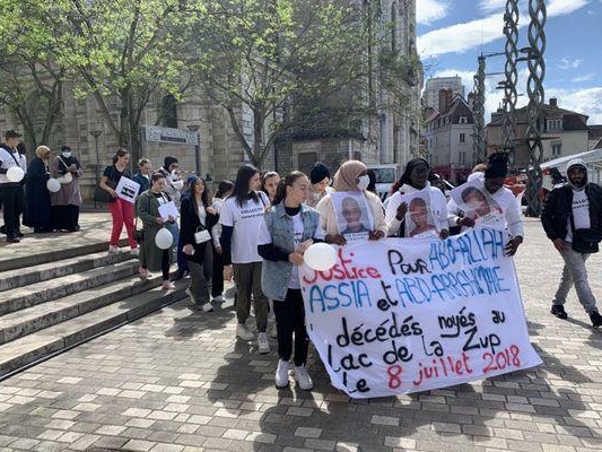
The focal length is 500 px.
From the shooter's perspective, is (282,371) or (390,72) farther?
(390,72)

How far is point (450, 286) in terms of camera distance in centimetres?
475

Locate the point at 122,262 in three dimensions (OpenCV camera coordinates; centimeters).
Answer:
(-316, 65, 874)

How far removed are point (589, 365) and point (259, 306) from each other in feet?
11.1

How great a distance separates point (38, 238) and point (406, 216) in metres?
7.41

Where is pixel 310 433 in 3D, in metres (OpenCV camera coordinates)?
(0.07, 1.53, 3.67)

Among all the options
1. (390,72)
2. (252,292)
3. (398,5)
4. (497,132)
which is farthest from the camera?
(497,132)

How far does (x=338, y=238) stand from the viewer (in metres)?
4.44

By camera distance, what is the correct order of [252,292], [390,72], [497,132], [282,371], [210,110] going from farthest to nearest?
[497,132] > [210,110] > [390,72] > [252,292] > [282,371]

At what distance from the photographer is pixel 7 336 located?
5.35 m

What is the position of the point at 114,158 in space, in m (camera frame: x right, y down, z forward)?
(-3.18, -1.15, 8.43)

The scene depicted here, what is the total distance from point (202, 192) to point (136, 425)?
3929 millimetres

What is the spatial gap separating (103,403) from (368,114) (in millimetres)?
20509

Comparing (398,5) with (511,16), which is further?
(398,5)

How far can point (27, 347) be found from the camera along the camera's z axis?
206 inches

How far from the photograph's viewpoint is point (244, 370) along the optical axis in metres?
4.97

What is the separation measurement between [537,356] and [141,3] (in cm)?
1350

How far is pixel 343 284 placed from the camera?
174 inches

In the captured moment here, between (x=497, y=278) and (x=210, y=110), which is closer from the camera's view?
(x=497, y=278)

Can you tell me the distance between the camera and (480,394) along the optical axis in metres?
4.30

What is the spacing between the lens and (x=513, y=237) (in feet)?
17.8

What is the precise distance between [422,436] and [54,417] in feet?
9.50

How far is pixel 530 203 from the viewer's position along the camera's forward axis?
20828 millimetres
